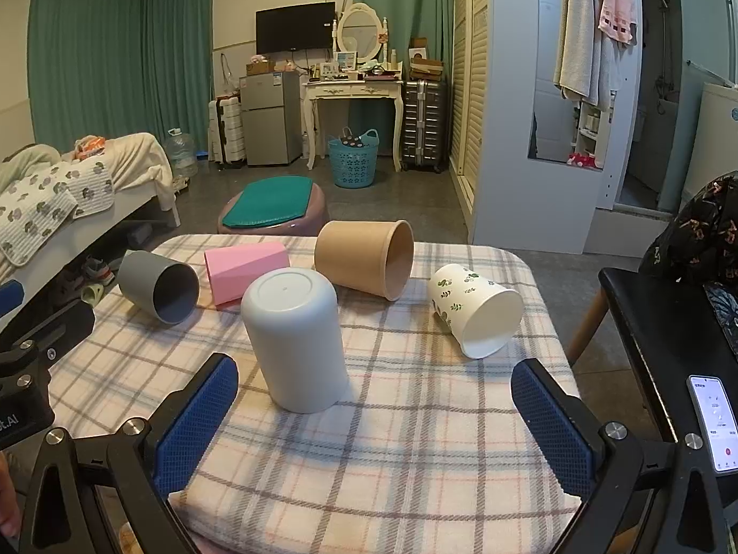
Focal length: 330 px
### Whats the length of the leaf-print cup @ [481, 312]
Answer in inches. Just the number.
3.8

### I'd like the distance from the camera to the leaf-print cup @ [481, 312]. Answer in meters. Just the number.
0.261

